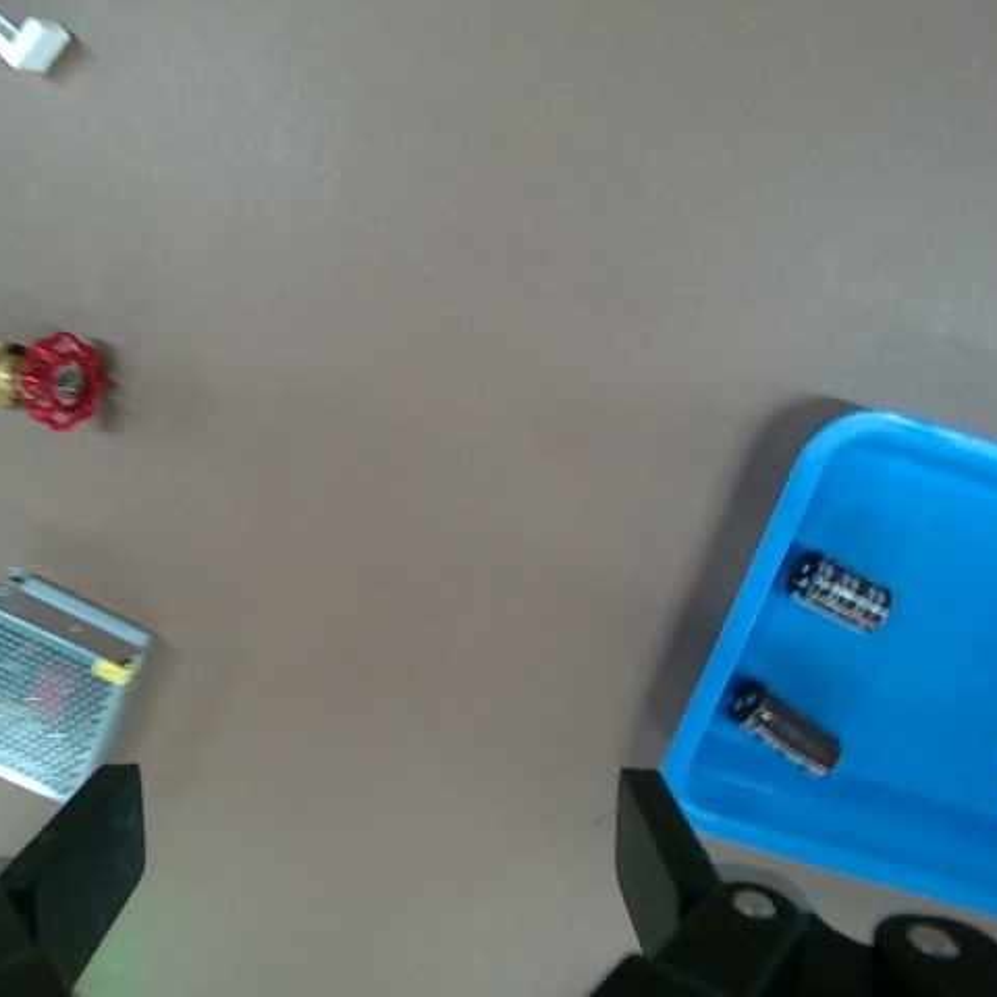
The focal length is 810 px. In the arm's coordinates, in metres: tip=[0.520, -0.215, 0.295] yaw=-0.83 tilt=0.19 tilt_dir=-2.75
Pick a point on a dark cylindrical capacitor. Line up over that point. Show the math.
Dark cylindrical capacitor: at (759, 711)
Spot straight below the gripper: (445, 476)
Offset right in the image: about 0.175 m
Offset up in the image: about -0.130 m
Image right, in the arm's axes = (cos(yaw), sin(yaw)) = (cos(-0.83), sin(-0.83)) = (0.675, -0.738)
Image up, in the arm's axes = (-sin(yaw), cos(yaw)) = (0.738, 0.675)
Move = offset right * image right + offset up * image up = 0.175 * (0.675, -0.738) + (-0.130) * (0.738, 0.675) = (0.022, -0.217) m
Target = tip + move = (0.520, -0.215) + (0.022, -0.217) = (0.542, -0.432) m
Distance to move = sqrt(0.022^2 + (-0.217)^2) = 0.218 m
Lined up before moving (within 0.02 m)? 0.218 >= 0.02, so no
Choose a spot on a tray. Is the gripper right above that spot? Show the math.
Tray: at (966, 524)
Spot straight below the gripper: (445, 476)
Offset right in the image: about 0.287 m
Offset up in the image: about -0.028 m
Image right, in the arm's axes = (cos(yaw), sin(yaw)) = (cos(-0.83), sin(-0.83)) = (0.675, -0.738)
Image up, in the arm's axes = (-sin(yaw), cos(yaw)) = (0.738, 0.675)
Move = offset right * image right + offset up * image up = 0.287 * (0.675, -0.738) + (-0.028) * (0.738, 0.675) = (0.173, -0.231) m
Target = tip + move = (0.520, -0.215) + (0.173, -0.231) = (0.693, -0.446) m
Distance to move = sqrt(0.173^2 + (-0.231)^2) = 0.289 m
Lined up (within 0.02 m)? 0.289 >= 0.02, so no
